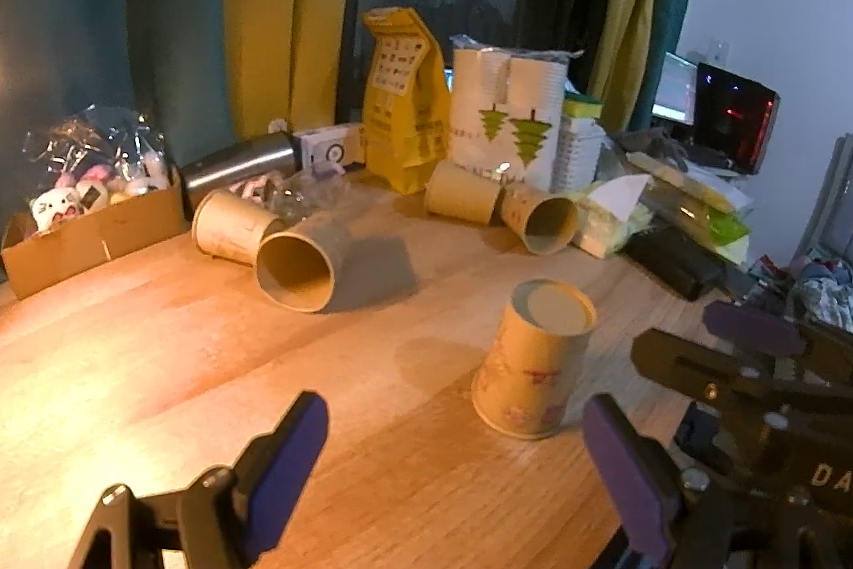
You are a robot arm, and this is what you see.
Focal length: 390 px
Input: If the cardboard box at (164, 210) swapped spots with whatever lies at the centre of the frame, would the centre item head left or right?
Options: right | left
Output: left
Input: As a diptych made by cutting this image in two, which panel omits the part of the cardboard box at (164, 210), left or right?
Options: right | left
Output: right
